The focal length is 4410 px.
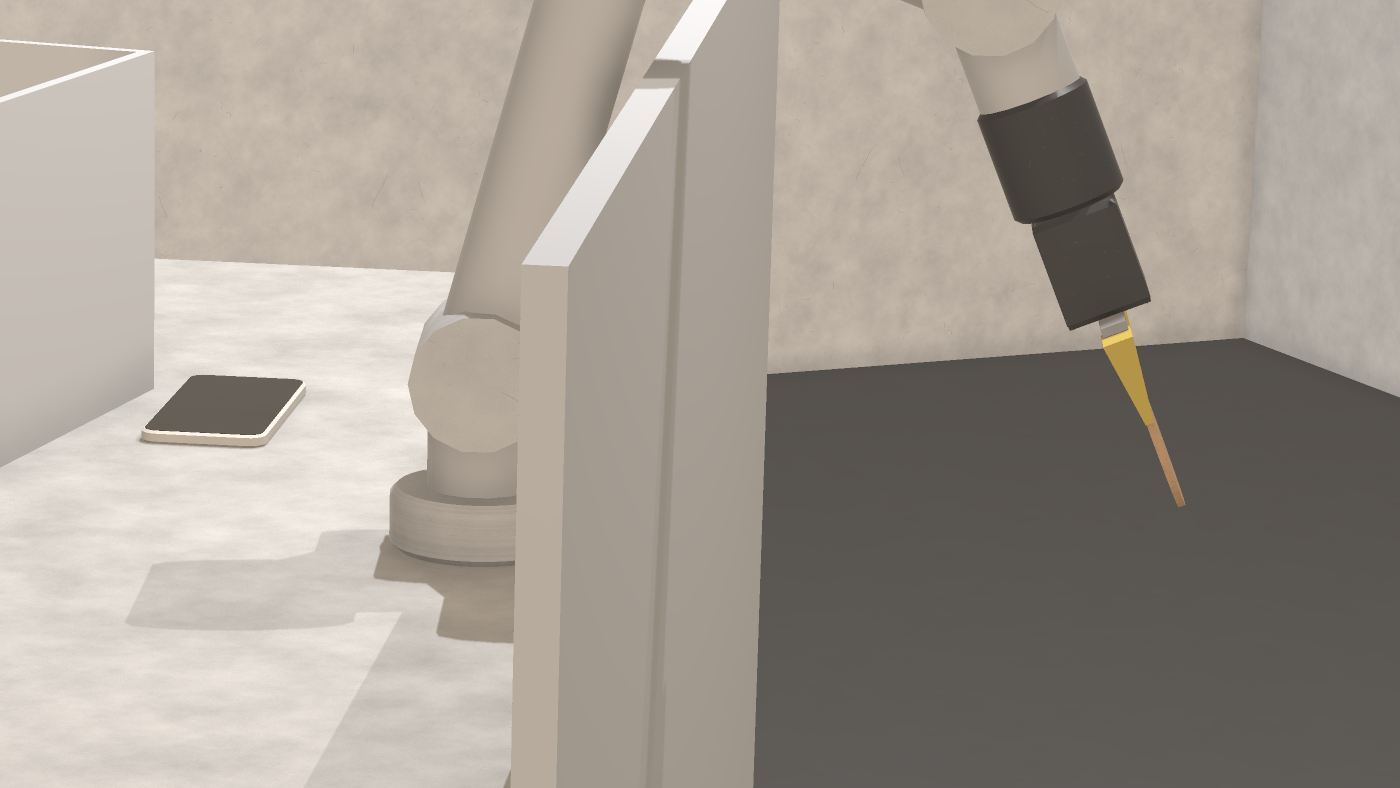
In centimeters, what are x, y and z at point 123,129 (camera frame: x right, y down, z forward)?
(-36.1, -16.6, 276.4)

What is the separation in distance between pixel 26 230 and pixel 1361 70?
13.807 feet

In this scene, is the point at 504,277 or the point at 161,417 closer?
the point at 504,277

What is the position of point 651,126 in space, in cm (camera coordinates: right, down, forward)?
(-2.4, -13.5, 222.1)

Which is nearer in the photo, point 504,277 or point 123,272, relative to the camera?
point 504,277

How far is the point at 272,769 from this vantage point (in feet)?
6.834

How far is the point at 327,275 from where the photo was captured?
126.80 inches

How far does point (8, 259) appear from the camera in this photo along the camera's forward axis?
2619mm

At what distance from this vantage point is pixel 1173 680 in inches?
200.12

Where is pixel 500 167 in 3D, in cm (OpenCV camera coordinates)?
(-11.0, -12.4, 242.4)

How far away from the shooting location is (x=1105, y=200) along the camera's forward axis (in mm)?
2420

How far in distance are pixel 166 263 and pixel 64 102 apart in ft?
1.894

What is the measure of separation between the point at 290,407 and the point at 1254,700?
2.422 m

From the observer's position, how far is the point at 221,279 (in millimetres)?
3195

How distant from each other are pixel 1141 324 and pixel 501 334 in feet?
14.778

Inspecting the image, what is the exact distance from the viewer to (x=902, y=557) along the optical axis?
18.310 feet

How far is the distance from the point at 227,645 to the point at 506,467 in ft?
0.783

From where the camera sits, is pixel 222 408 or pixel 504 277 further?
pixel 222 408

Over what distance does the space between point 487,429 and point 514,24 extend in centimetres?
389.6

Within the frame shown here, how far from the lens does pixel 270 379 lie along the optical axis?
2848 millimetres

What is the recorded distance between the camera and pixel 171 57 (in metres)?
6.078
